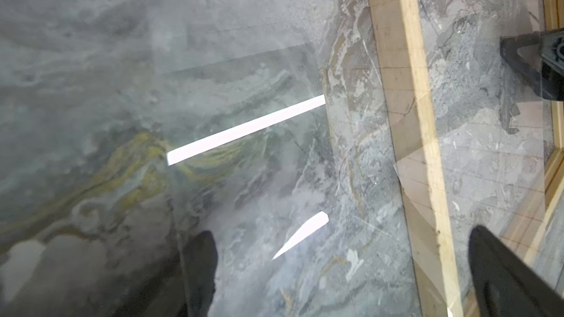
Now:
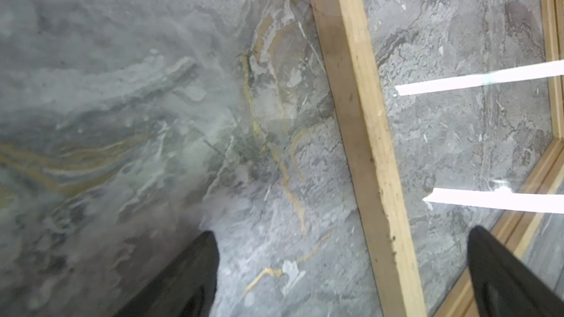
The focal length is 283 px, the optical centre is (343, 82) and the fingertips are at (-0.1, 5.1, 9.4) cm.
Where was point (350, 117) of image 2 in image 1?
[404, 124]
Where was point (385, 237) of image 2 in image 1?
[432, 231]
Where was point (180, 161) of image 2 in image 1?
[277, 158]
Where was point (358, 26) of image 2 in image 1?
[417, 46]
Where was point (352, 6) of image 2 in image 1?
[413, 29]
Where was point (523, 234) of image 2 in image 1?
[533, 238]
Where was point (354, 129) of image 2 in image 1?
[409, 135]
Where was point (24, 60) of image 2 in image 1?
[178, 71]
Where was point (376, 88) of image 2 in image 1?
[428, 100]
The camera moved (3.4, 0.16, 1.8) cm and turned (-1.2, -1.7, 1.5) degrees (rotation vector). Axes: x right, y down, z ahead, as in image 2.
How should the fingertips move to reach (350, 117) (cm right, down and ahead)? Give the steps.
Match in image 1: (404, 124)
Lens distortion: small
Corrected for the turn = (404, 124) rotated by (1.2, 1.7, -1.5) degrees = (414, 117)
Shift in x = 414 − 350 = 64 px
Pixels from centre = 414 − 343 = 71 px
Depth = (focal length × move right − pixels from centre × move ahead) ÷ shift = (283 × 3.4 − 71 × 1.8) ÷ 64 = (962.2 − 127.8) ÷ 64 = 834.4 ÷ 64 = 13.0 cm
Right of the camera = (x − centre x) × depth ÷ focal length = (350 − 343) × 13.0 ÷ 283 = 0.3 cm
Down from the camera = (y − centre y) × depth ÷ focal length = (117 − 82) × 13.0 ÷ 283 = 1.6 cm
From the fingertips = (right, down, depth) − fingertips = (0.3, 1.6, 13.0) − (-0.1, 5.1, 9.4) = (0.4, -3.5, 3.6) cm
Between the fingers? no
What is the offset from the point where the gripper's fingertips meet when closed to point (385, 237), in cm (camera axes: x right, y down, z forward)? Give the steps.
Match in image 1: (432, 231)
Lens distortion: small
Corrected for the turn = (432, 231) rotated by (1.2, 1.7, -1.5) degrees = (444, 222)
Shift in x = 444 − 385 = 59 px
Pixels from centre = 444 − 343 = 101 px
Depth = (focal length × move right − pixels from centre × move ahead) ÷ shift = (283 × 3.4 − 101 × 1.8) ÷ 59 = (962.2 − 181.8) ÷ 59 = 780.4 ÷ 59 = 13.2 cm
Right of the camera ≈ 2.0 cm
Down from the camera ≈ 6.8 cm
From the fingertips = (right, down, depth) − fingertips = (2.0, 6.8, 13.2) − (-0.1, 5.1, 9.4) = (2.1, 1.7, 3.8) cm
Between the fingers? no
